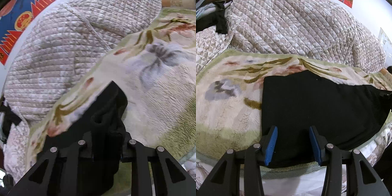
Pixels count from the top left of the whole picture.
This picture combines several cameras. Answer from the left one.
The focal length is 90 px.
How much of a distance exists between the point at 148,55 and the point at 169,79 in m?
0.119

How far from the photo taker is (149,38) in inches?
10.19

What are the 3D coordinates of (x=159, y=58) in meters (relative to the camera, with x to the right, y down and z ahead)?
(0.145, -0.098, 0.171)

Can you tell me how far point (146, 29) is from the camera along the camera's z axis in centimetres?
30.2

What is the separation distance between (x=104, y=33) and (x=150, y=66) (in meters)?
0.365

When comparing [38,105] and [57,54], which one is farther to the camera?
[38,105]

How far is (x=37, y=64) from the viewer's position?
0.431 m

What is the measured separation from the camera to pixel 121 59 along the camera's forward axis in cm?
29.0

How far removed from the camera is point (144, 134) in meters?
0.120

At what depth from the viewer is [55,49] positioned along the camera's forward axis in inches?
15.50

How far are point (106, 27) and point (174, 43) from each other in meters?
0.351

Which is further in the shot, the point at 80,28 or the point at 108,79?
the point at 80,28

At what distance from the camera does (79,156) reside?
0.063 meters

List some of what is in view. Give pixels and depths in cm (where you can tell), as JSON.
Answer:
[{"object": "black pants", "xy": [111, 108]}, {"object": "blanket", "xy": [167, 84], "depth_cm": 12.5}]

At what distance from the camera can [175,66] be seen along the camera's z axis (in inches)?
4.76

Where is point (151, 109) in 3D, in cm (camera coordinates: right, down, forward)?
(8.9, 1.9, 13.5)

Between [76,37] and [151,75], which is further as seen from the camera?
[76,37]

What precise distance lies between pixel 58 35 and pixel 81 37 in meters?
0.120
